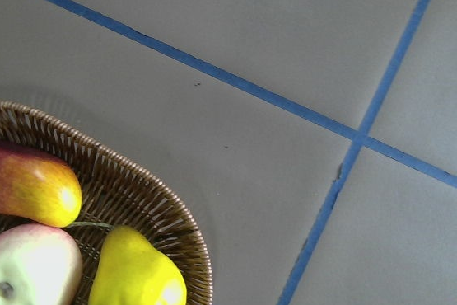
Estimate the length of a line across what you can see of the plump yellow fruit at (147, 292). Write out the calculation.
Actual size ≈ 7.2 cm
Edges: (94, 279), (185, 302)
Size in the image = sqrt((185 - 94)^2 + (302 - 279)^2) = 94 px
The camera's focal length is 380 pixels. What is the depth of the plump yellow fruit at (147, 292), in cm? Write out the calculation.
Depth = focal length * actual size / size in the image = 380 * 7.2 / 94 = 29.1 cm
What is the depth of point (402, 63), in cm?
35.6
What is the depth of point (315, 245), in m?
0.353
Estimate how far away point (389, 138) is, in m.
0.355
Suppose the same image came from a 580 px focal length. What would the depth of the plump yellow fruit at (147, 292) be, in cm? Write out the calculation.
Depth = focal length * actual size / size in the image = 580 * 7.2 / 94 = 44.4 cm
